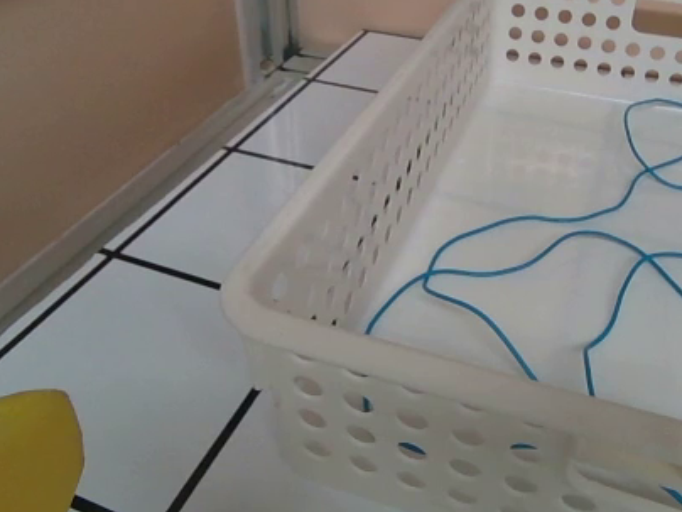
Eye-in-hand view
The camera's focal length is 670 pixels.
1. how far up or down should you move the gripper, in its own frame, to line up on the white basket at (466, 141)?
Shift 7.9 centimeters down.
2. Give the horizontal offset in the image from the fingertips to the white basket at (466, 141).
Around 3.7 centimeters to the right.
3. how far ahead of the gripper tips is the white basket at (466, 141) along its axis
29.2 centimeters along the approach axis.
